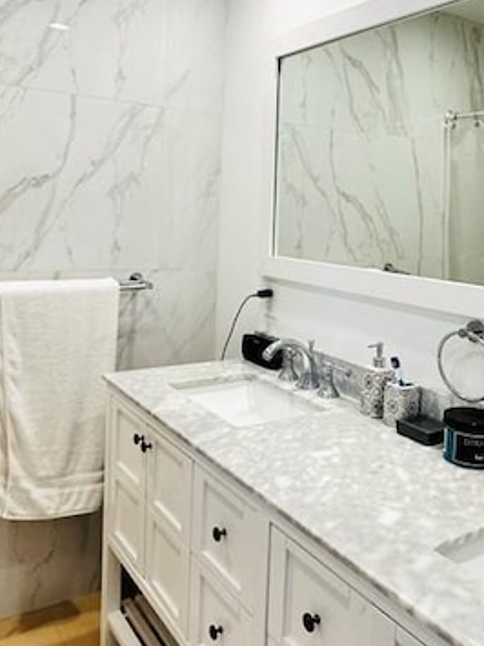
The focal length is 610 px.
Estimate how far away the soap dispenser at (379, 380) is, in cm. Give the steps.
Opposite edges: (383, 343), (364, 414)
Actual size ≈ 19.6 cm
Size in the image = √((383 - 364)² + (414 - 343)²) = 73 px
Depth = focal length × actual size / size in the image = 610 × 19.6 / 73 = 163.8 cm
